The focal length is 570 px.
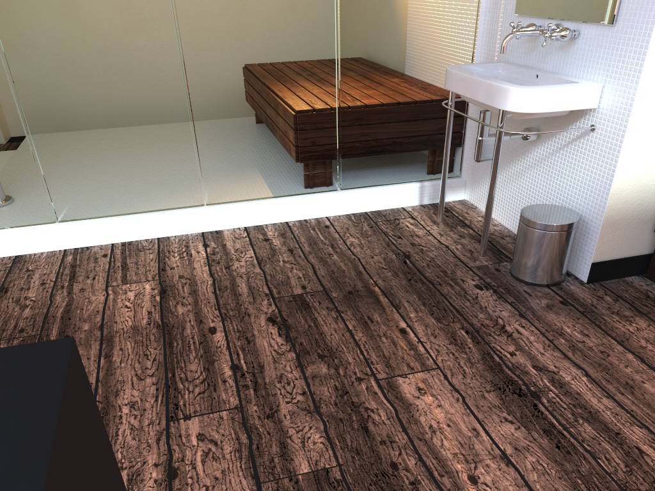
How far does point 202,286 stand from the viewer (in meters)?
2.33

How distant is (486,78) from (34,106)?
1837 mm

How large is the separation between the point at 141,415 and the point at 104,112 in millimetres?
1414

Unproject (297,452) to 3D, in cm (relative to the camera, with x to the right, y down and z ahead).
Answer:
(-8, 50, 153)

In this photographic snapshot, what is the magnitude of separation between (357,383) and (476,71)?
1.54m

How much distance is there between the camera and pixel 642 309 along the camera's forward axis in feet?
6.89

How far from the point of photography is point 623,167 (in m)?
2.03

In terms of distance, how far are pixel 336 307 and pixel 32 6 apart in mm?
1657

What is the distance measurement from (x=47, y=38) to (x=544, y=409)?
228 cm

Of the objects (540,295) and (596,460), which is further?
(540,295)

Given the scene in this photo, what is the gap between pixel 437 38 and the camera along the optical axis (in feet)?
8.81

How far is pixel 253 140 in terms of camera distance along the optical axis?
2.68m

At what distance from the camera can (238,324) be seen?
2.07 meters

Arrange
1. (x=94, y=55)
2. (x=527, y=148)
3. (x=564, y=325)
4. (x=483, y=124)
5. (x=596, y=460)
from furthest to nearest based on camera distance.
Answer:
(x=527, y=148), (x=94, y=55), (x=483, y=124), (x=564, y=325), (x=596, y=460)

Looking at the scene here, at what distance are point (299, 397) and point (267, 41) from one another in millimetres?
1599

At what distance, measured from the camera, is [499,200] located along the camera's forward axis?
281 cm

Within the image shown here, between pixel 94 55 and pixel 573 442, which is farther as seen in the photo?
pixel 94 55

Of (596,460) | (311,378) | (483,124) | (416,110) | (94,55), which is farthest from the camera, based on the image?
(416,110)

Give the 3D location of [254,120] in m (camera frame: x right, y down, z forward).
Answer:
(-0.34, -0.69, 2.64)

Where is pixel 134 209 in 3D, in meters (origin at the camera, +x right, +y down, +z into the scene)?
(-0.91, -0.28, 2.69)

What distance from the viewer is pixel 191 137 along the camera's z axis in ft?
8.50

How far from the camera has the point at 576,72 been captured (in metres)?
2.15

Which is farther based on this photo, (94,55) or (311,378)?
(94,55)
